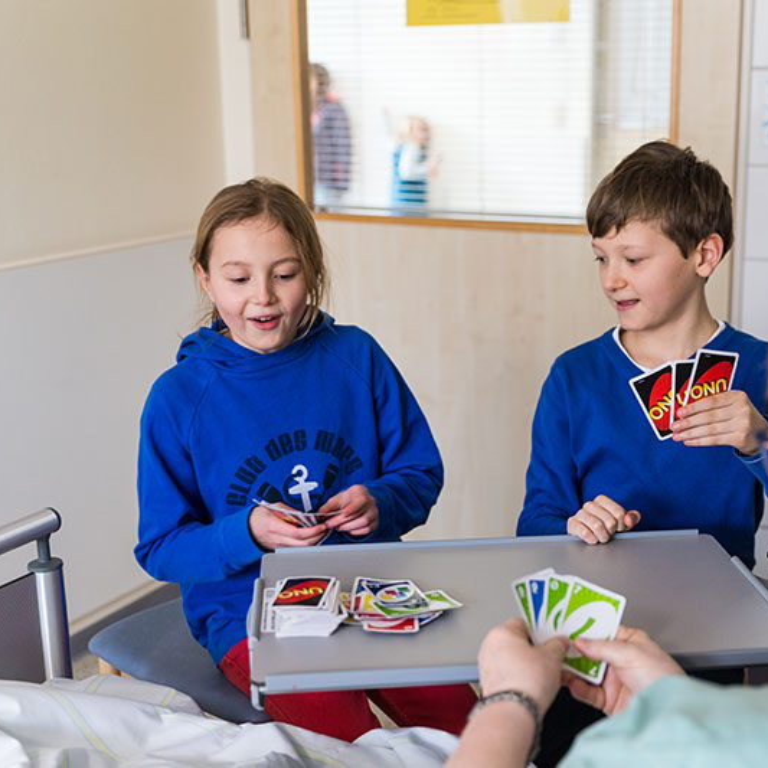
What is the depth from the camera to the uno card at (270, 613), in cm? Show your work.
Edges: (270, 587), (267, 633)
Actual size across the view ≈ 6.4 cm
Apparent size = √((270 − 267)² + (633 − 587)²) = 46 px
Focal length ≈ 1130 px
Depth = focal length × actual size / apparent size = 1130 × 6.4 / 46 = 157.2 cm
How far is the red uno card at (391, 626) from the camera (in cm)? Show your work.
Edges: (361, 625), (421, 625)
Actual size across the view ≈ 8.0 cm
Apparent size = 421 − 361 = 60 px
Depth = focal length × actual size / apparent size = 1130 × 8.0 / 60 = 150.7 cm
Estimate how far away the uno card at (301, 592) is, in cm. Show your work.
Edges: (277, 588), (337, 590)
Actual size across the view ≈ 8.3 cm
Apparent size = √((337 − 277)² + (590 − 588)²) = 60 px
Depth = focal length × actual size / apparent size = 1130 × 8.3 / 60 = 156.3 cm
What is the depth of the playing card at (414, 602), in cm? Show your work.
Edges: (379, 608), (458, 600)
Actual size across the view ≈ 10.9 cm
Apparent size = √((458 − 379)² + (608 − 600)²) = 79 px
Depth = focal length × actual size / apparent size = 1130 × 10.9 / 79 = 155.9 cm
